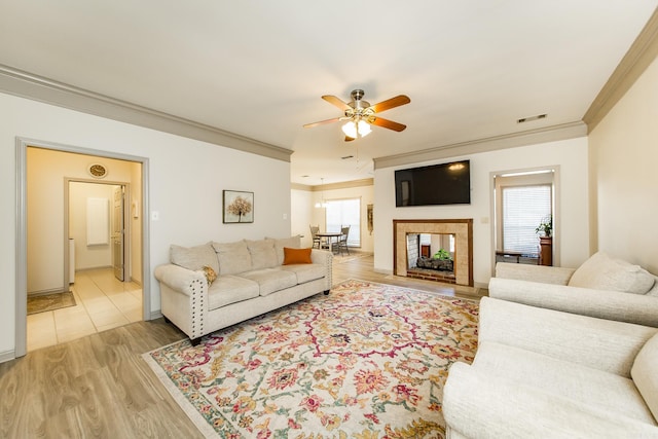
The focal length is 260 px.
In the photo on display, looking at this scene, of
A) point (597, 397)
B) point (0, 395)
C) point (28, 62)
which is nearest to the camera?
point (597, 397)

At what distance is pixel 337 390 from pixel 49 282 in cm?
510

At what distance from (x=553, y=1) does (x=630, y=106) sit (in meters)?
1.48

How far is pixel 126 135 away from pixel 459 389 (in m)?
3.84

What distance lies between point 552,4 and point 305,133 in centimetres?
294

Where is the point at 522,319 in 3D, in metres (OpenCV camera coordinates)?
(1.16, 0.60, 1.58)

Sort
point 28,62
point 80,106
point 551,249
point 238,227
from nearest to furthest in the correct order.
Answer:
point 28,62
point 80,106
point 238,227
point 551,249

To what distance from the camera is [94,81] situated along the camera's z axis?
8.30 feet

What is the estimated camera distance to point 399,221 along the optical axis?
17.8ft

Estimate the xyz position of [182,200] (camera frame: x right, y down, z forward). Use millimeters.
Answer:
(-1961, -248, 3533)

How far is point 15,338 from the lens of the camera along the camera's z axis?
2.33m

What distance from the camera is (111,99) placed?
9.36ft

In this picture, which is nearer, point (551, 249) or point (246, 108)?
point (246, 108)

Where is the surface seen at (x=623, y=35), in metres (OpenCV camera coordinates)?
(2.17, -1.36, 1.95)

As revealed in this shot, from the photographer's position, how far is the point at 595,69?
2.39 meters

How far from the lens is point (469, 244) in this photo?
4.62 metres

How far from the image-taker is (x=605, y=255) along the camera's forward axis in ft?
7.40

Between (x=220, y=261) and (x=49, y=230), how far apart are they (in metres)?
3.18

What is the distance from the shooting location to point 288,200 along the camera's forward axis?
5039 mm

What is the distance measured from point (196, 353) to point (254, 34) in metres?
2.71

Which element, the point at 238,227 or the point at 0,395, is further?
the point at 238,227

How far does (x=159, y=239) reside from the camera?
3.31 m

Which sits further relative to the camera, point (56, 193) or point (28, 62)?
point (56, 193)
